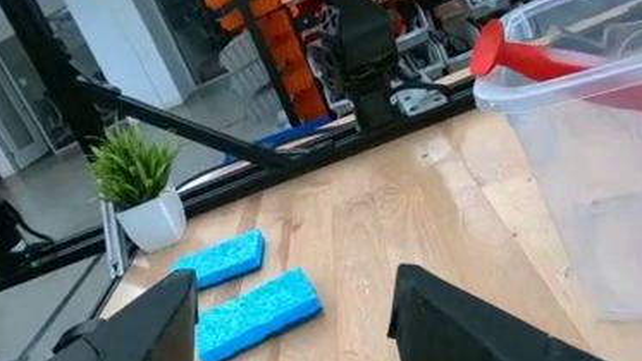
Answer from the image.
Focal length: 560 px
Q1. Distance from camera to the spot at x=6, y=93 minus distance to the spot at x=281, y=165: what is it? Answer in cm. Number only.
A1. 381.4

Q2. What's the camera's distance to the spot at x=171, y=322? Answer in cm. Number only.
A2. 7.8

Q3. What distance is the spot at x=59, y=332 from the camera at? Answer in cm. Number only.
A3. 263.2

